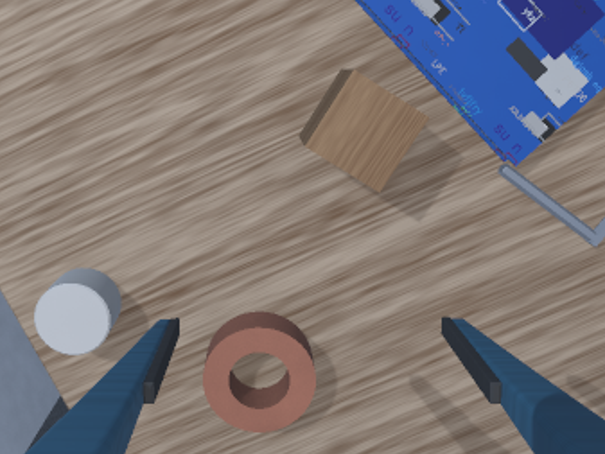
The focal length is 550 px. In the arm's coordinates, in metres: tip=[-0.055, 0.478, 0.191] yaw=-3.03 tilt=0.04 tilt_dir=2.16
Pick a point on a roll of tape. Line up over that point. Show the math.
Roll of tape: at (259, 401)
Where the gripper would land: (285, 200)
Offset right in the image ~ -0.015 m
Offset up in the image ~ -0.108 m
Image right, in the arm's axes = (cos(yaw), sin(yaw)) = (cos(-3.03), sin(-3.03)) = (-0.994, -0.111)
Image up, in the arm's axes = (-sin(yaw), cos(yaw)) = (0.111, -0.994)
Move = offset right * image right + offset up * image up = -0.015 * (-0.994, -0.111) + (-0.108) * (0.111, -0.994) = (0.003, 0.109) m
New position = tip + move = (-0.055, 0.478) + (0.003, 0.109) = (-0.052, 0.587) m
Distance to move = sqrt(0.003**2 + 0.109**2) = 0.109 m
Lined up already (within 0.02 m)? 0.109 >= 0.02, so no
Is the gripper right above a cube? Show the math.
Cube: at (361, 128)
Where the gripper would land: (285, 200)
Offset right in the image ~ 0.033 m
Offset up in the image ~ 0.042 m
Image right, in the arm's axes = (cos(yaw), sin(yaw)) = (cos(-3.03), sin(-3.03)) = (-0.994, -0.111)
Image up, in the arm's axes = (-sin(yaw), cos(yaw)) = (0.111, -0.994)
Move = offset right * image right + offset up * image up = 0.033 * (-0.994, -0.111) + 0.042 * (0.111, -0.994) = (-0.028, -0.045) m
New position = tip + move = (-0.055, 0.478) + (-0.028, -0.045) = (-0.083, 0.433) m
Distance to move = sqrt((-0.028)**2 + (-0.045)**2) = 0.053 m
Lined up (within 0.02 m)? 0.053 >= 0.02, so no
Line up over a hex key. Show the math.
Hex key: at (564, 212)
Where the gripper would land: (285, 200)
Offset right in the image ~ 0.144 m
Offset up in the image ~ -0.007 m
Image right, in the arm's axes = (cos(yaw), sin(yaw)) = (cos(-3.03), sin(-3.03)) = (-0.994, -0.111)
Image up, in the arm's axes = (-sin(yaw), cos(yaw)) = (0.111, -0.994)
Move = offset right * image right + offset up * image up = 0.144 * (-0.994, -0.111) + (-0.007) * (0.111, -0.994) = (-0.144, -0.009) m
New position = tip + move = (-0.055, 0.478) + (-0.144, -0.009) = (-0.199, 0.469) m
Distance to move = sqrt((-0.144)**2 + (-0.009)**2) = 0.144 m
Lined up already (within 0.02 m)? 0.144 >= 0.02, so no
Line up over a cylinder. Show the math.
Cylinder: at (78, 311)
Where the gripper would land: (285, 200)
Offset right in the image ~ -0.105 m
Offset up in the image ~ -0.051 m
Image right, in the arm's axes = (cos(yaw), sin(yaw)) = (cos(-3.03), sin(-3.03)) = (-0.994, -0.111)
Image up, in the arm's axes = (-sin(yaw), cos(yaw)) = (0.111, -0.994)
Move = offset right * image right + offset up * image up = -0.105 * (-0.994, -0.111) + (-0.051) * (0.111, -0.994) = (0.099, 0.062) m
New position = tip + move = (-0.055, 0.478) + (0.099, 0.062) = (0.044, 0.540) m
Distance to move = sqrt(0.099**2 + 0.062**2) = 0.117 m
Lined up already (within 0.02 m)? 0.117 >= 0.02, so no
